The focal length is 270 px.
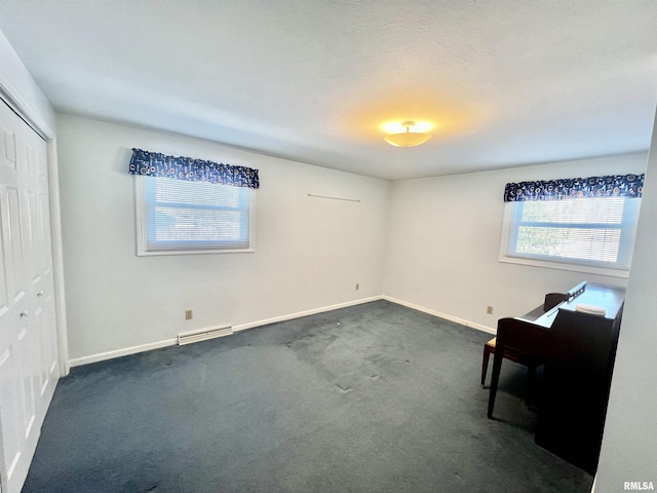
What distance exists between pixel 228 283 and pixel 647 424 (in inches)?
136

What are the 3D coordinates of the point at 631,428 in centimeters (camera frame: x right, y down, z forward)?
(134, 81, 118)

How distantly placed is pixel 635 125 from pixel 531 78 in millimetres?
1338

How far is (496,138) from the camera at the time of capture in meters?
2.43

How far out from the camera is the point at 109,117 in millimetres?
2377

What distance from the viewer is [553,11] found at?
39.5 inches

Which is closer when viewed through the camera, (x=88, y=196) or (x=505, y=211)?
(x=88, y=196)

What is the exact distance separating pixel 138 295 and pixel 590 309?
12.6ft

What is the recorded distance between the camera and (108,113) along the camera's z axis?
2275 mm

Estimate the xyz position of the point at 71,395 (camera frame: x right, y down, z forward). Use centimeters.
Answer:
(-204, 118, 211)

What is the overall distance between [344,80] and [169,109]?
147cm

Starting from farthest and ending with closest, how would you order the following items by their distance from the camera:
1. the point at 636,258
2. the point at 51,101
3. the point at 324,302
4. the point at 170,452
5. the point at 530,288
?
the point at 324,302
the point at 530,288
the point at 51,101
the point at 170,452
the point at 636,258

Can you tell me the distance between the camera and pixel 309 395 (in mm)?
2248

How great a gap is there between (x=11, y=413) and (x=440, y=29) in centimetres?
270

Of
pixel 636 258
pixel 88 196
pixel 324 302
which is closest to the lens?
pixel 636 258

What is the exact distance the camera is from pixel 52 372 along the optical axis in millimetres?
2141

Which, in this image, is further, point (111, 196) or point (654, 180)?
point (111, 196)

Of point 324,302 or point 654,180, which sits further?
point 324,302

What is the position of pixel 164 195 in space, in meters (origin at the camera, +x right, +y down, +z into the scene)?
(-1.75, -0.54, 2.85)

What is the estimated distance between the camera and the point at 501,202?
3.64 metres

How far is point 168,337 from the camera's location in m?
2.98

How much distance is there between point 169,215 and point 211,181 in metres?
0.58

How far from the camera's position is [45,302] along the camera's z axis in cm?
200
